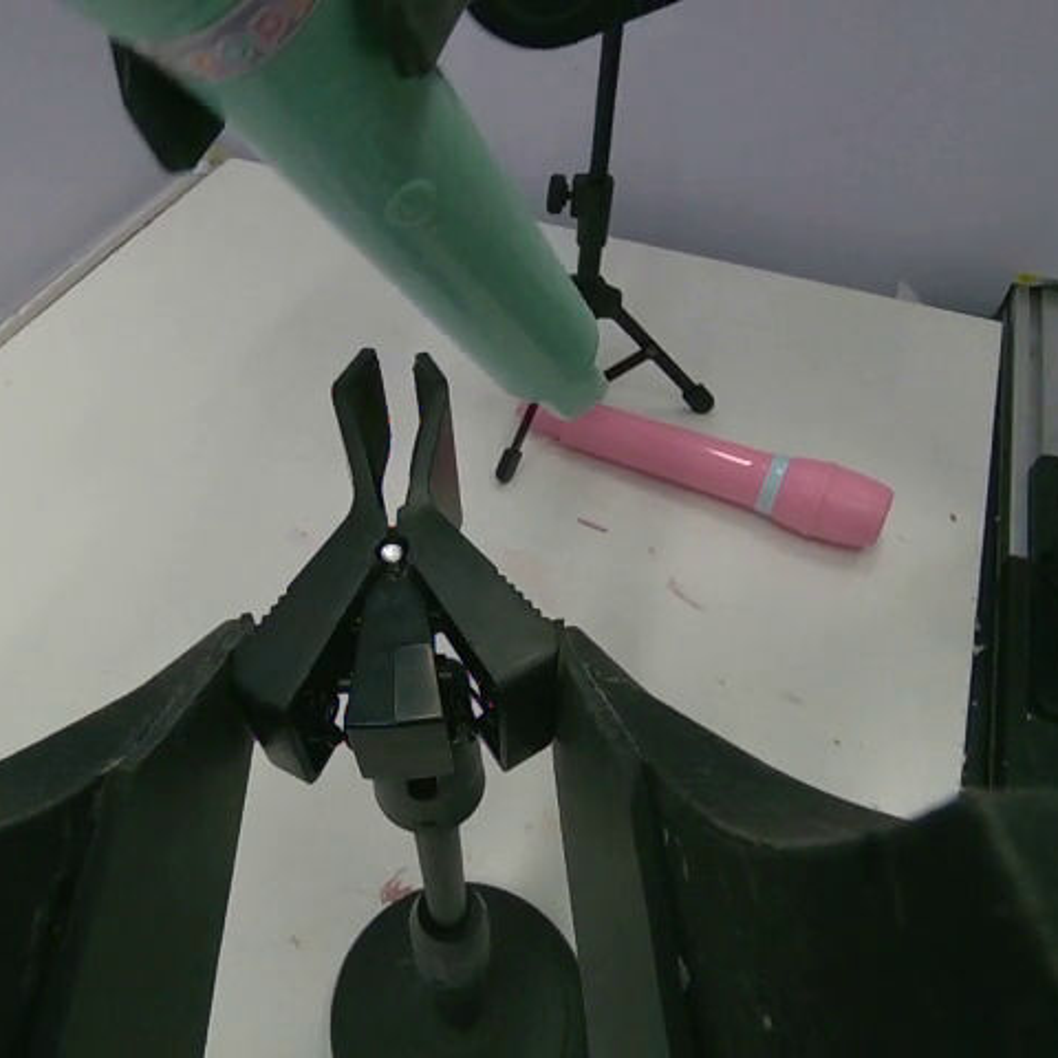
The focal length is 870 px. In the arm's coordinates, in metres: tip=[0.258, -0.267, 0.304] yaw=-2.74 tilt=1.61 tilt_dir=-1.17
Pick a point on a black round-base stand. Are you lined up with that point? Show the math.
Black round-base stand: at (521, 1012)
Spot straight below the gripper: (405, 648)
Error right in the picture: about 0.027 m
Error up in the picture: about 0.007 m (measured parallel to the ground, though from here the point appears below the landing spot)
Picture right, in the arm's axes = (cos(yaw), sin(yaw)) = (cos(-2.74), sin(-2.74)) = (-0.920, -0.391)
Picture up, in the arm's axes = (-sin(yaw), cos(yaw)) = (0.391, -0.920)
Move = error right * picture right + error up * picture up = 0.027 * (-0.920, -0.391) + 0.007 * (0.391, -0.920) = (-0.022, -0.017) m
Goal = tip + move = (0.258, -0.267) + (-0.022, -0.017) = (0.236, -0.284) m
Distance to move = sqrt((-0.022)^2 + (-0.017)^2) = 0.028 m
Lined up (within 0.02 m)? 0.028 >= 0.02, so no
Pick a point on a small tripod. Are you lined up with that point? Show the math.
Small tripod: at (585, 197)
Spot straight below the gripper: (405, 648)
Error right in the picture: about 0.080 m
Error up in the picture: about 0.377 m
Picture right, in the arm's axes = (cos(yaw), sin(yaw)) = (cos(-2.74), sin(-2.74)) = (-0.920, -0.391)
Picture up, in the arm's axes = (-sin(yaw), cos(yaw)) = (0.391, -0.920)
Move = error right * picture right + error up * picture up = 0.080 * (-0.920, -0.391) + 0.377 * (0.391, -0.920) = (0.074, -0.378) m
Goal = tip + move = (0.258, -0.267) + (0.074, -0.378) = (0.332, -0.645) m
Distance to move = sqrt(0.074^2 + (-0.378)^2) = 0.385 m
Lined up (within 0.02 m)? 0.385 >= 0.02, so no
